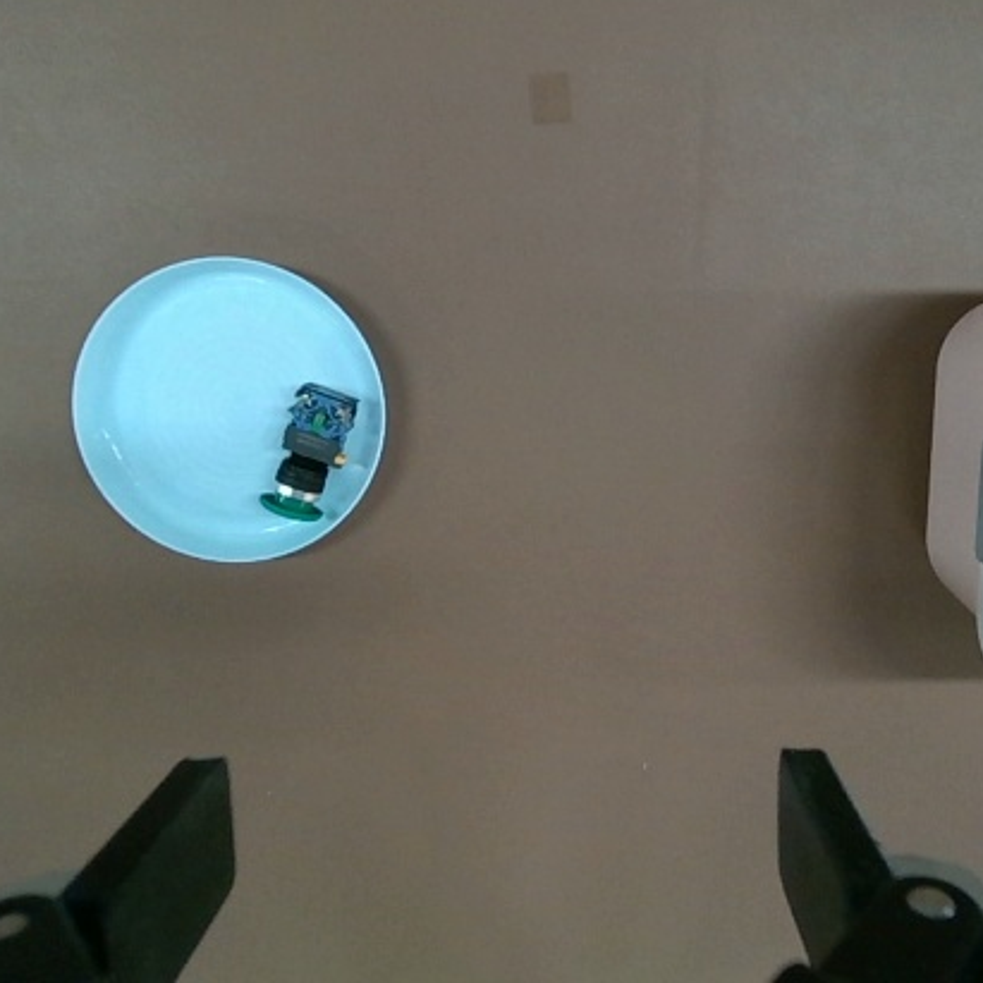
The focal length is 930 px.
Query: Depth estimate for the blue plate, please. In mm, please.
Result: 567
Query: Please check if the blue plate's width goes beyond 400 millimeters.
Result: No
Query: What is the direct line distance between the blue switch at (312,453) and the blue plate at (154,422)? In mm, please.
Result: 107
